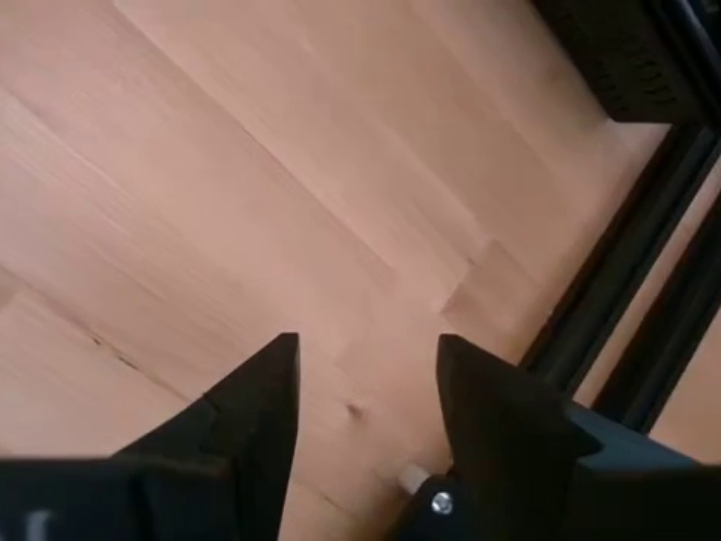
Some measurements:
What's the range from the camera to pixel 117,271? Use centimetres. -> 16.3 centimetres.
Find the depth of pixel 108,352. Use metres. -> 0.163 metres.
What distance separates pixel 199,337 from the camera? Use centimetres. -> 17.5 centimetres.
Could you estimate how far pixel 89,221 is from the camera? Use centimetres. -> 15.9 centimetres.
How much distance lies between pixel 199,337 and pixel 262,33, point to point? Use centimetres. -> 11.6 centimetres.
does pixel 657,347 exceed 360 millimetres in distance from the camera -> No.
